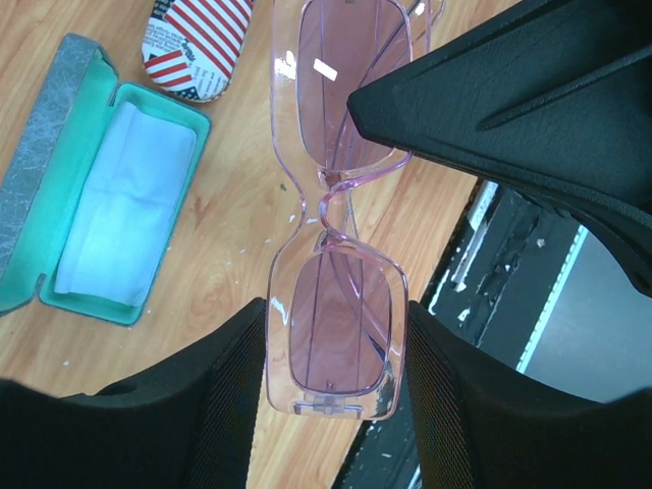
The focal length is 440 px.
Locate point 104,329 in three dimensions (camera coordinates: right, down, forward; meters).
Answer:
(-0.161, 0.062, 0.321)

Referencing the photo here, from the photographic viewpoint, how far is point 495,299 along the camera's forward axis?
1.361ft

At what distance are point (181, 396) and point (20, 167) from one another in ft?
0.717

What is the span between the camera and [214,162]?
13.20 inches

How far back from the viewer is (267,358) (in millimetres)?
132

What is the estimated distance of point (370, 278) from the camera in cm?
13.2

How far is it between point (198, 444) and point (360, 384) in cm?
6.5

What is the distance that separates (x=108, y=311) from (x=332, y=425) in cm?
20.4

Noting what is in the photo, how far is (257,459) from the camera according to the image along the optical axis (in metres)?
0.361

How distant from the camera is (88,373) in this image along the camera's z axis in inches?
12.58

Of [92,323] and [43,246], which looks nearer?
[43,246]

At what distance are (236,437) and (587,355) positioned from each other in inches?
18.22

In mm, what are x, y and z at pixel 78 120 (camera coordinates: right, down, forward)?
(-143, -71, 256)

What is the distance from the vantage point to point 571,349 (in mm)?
445

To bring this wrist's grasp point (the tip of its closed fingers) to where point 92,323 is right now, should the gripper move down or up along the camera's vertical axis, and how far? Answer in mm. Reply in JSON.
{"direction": "down", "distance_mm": 37}

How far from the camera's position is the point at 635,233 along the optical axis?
11.4 cm

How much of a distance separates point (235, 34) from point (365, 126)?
0.226m

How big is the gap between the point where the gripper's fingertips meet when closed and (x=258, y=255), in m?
0.208

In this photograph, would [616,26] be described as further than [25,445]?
Yes

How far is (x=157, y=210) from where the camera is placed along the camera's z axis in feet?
1.050

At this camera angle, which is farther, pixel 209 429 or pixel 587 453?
pixel 209 429

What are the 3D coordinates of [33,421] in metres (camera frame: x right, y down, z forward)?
(-0.027, 0.016, 0.040)

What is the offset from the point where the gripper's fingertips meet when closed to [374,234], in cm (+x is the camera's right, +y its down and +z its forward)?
(3.9, -2.8, 22.8)

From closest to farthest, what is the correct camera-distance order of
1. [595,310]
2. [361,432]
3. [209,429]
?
[209,429]
[361,432]
[595,310]

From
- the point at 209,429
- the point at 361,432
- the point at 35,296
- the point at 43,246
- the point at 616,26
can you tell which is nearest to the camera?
the point at 209,429

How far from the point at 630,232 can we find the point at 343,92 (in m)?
0.088

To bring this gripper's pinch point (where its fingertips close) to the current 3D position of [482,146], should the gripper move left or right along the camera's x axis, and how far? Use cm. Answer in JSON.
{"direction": "right", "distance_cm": 3.9}
